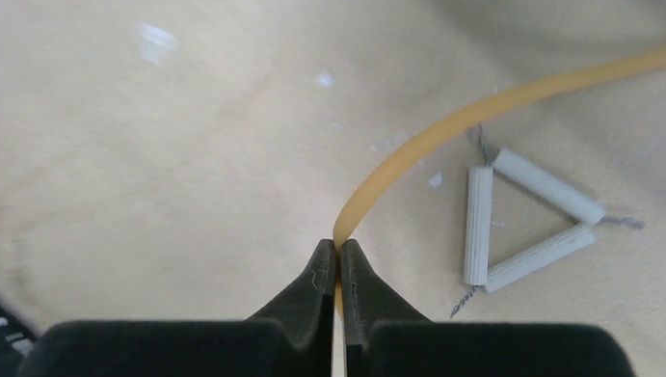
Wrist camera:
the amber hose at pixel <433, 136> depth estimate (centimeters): 20
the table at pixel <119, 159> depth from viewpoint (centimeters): 22
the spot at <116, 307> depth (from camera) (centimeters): 24
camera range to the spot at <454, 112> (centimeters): 19
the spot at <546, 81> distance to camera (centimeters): 19
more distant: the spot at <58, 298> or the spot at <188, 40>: spot at <58, 298>
